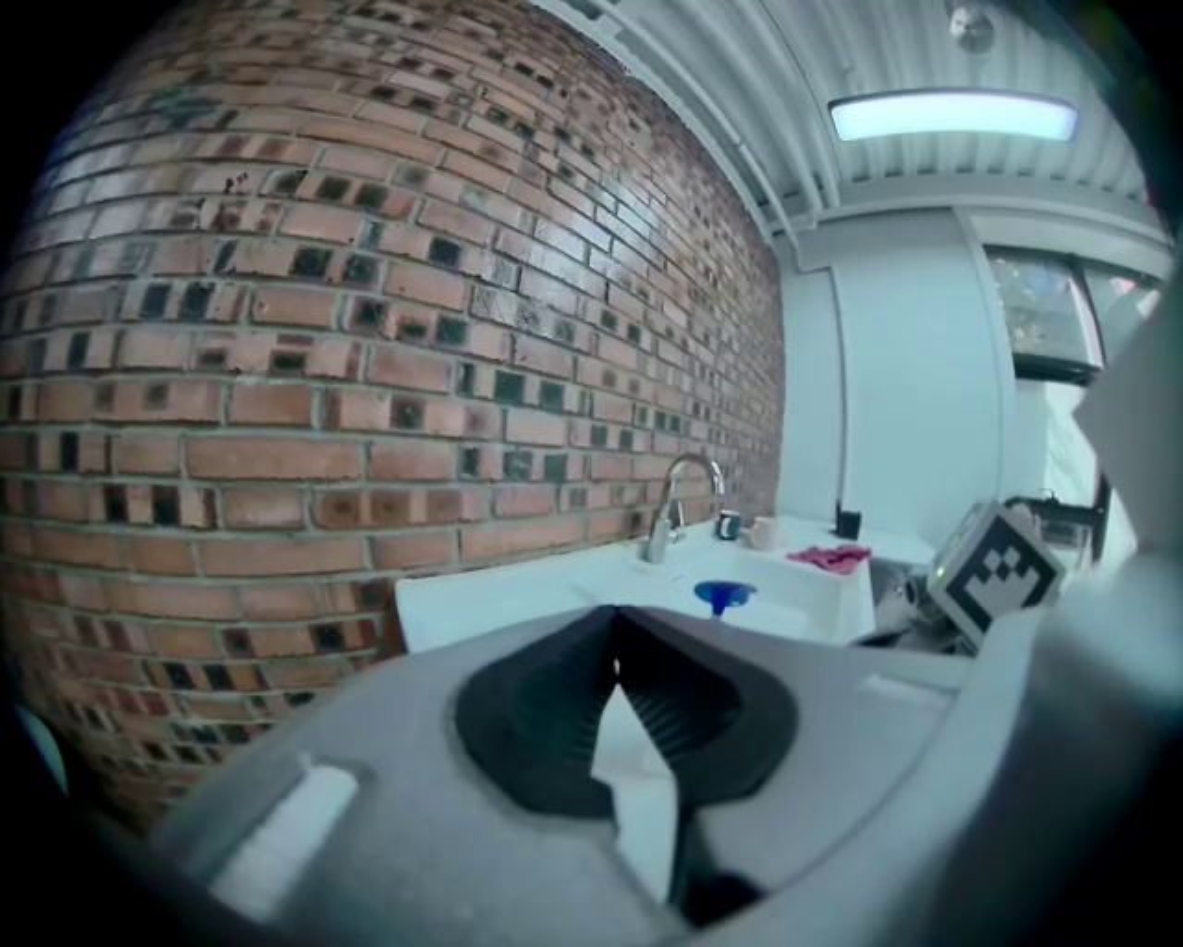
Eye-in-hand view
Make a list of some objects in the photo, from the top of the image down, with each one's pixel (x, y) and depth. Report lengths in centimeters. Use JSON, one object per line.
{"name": "chrome faucet", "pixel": [668, 520], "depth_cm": 60.4}
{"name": "black mug", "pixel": [729, 522], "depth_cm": 83.1}
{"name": "beige cup", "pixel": [762, 535], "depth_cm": 75.7}
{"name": "pink cloth", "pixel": [843, 559], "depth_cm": 59.6}
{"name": "white sink", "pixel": [790, 600], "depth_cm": 60.4}

